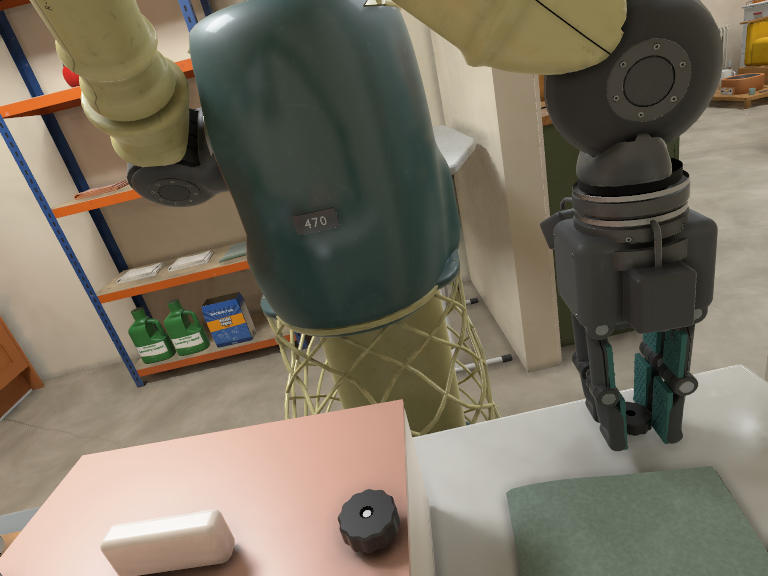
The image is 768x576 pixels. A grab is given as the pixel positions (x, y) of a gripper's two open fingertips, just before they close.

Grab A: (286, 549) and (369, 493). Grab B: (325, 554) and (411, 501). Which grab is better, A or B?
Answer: B

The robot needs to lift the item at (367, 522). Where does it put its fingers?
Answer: [[322, 551], [419, 508]]

